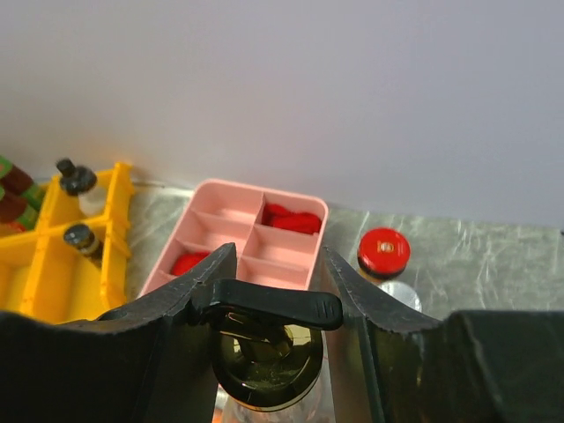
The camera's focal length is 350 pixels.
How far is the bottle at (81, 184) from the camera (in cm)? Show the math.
Real span ≈ 5.5 cm
Edges: (70, 195), (94, 174)
Span in pixels = √((94 - 70)² + (195 - 174)²) = 32 px
Distance = focal length · real span / span in pixels = 350 · 5.5 / 32 = 60.2 cm
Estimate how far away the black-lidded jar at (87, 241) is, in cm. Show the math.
Real span ≈ 3.7 cm
Edges: (80, 252), (94, 234)
Span in pixels = √((94 - 80)² + (252 - 234)²) = 23 px
Distance = focal length · real span / span in pixels = 350 · 3.7 / 23 = 56.3 cm
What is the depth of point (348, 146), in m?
0.532
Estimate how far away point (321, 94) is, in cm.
46.4
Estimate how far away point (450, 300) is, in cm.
54.4
